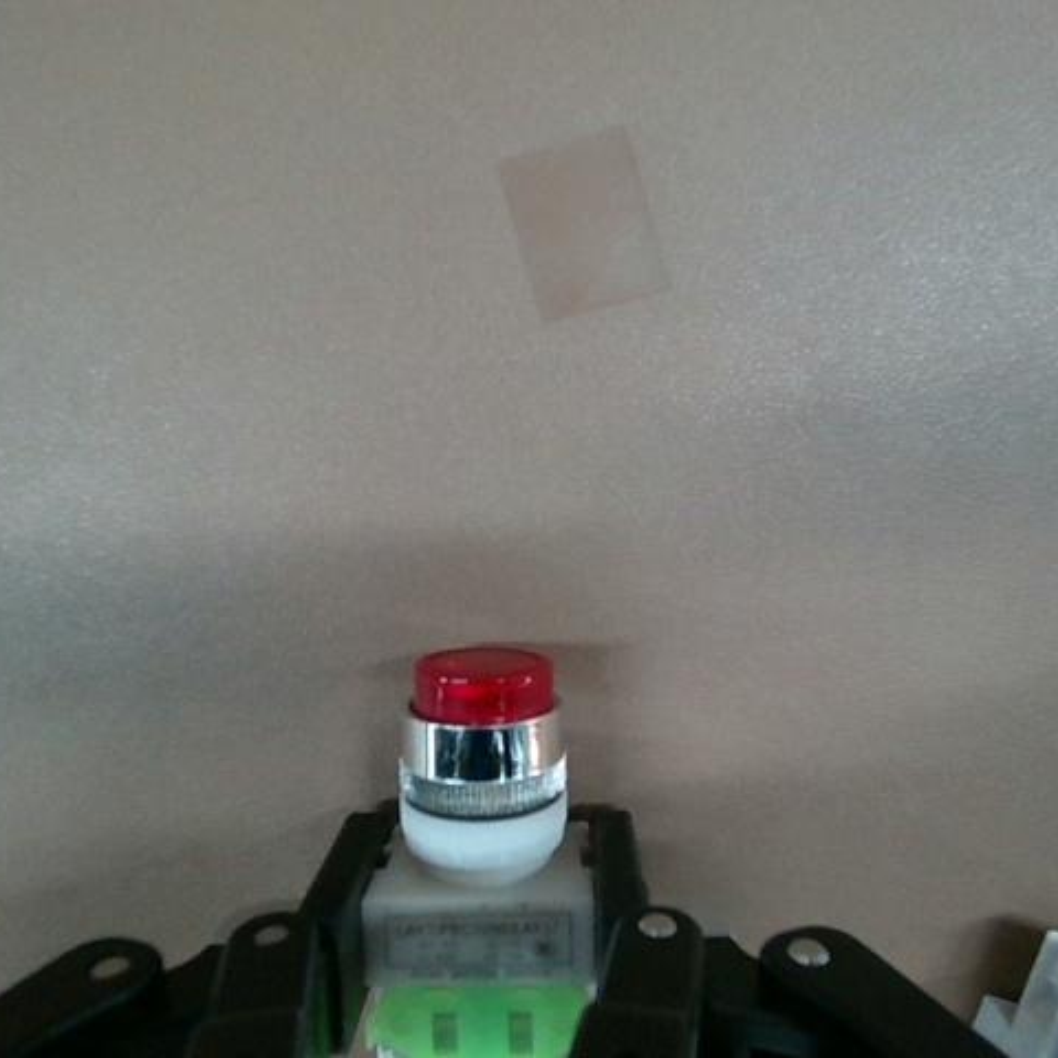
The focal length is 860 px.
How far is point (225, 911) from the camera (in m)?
0.161
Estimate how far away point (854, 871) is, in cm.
15.9
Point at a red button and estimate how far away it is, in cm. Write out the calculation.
Location: (483, 686)
Endpoints: (415, 686), (554, 686)
Size in the image = 554 − 415 = 139 px
Real size ≈ 2.3 cm
Distance from the camera = focal length × real size / size in the image = 860 × 2.3 / 139 = 14.2 cm
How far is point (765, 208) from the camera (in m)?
0.150
